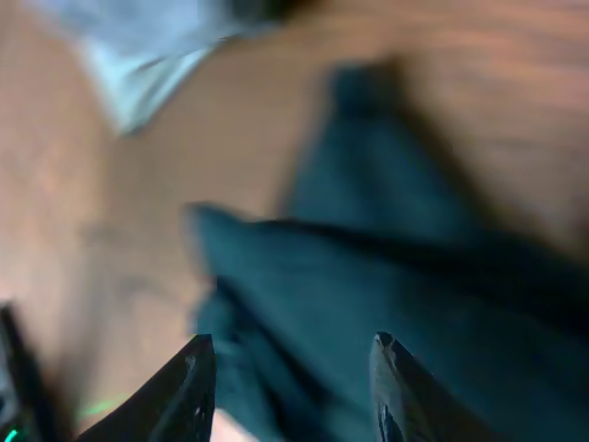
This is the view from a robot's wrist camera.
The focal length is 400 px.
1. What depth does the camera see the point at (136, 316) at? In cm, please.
roughly 30.4 cm
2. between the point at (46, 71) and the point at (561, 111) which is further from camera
the point at (46, 71)
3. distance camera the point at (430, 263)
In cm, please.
roughly 14.1 cm
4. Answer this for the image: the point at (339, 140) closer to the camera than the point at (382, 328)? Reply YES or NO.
NO
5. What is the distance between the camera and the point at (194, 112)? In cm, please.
roughly 28.1 cm
